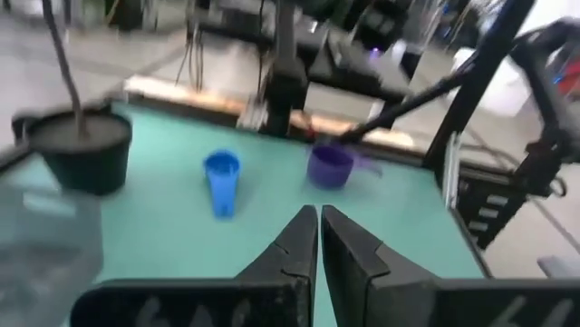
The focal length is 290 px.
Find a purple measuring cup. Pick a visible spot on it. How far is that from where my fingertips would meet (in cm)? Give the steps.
Where the fingertips would meet: pixel (319, 218), depth ≈ 11.0 cm
Purple measuring cup: pixel (333, 162), depth ≈ 54.7 cm
Forward = object depth - fingertip depth = 54.7 - 11.0 = 43.7 cm
Right of the fingertips ≈ 6.5 cm
Down from the fingertips ≈ -2.7 cm
Distance = √(forward² + right² + down²) = √(43.7² + 6.5² + (-2.7)²) = 44.3 cm
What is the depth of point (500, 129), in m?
3.372
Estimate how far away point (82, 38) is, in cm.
348.7
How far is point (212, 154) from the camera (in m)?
0.499
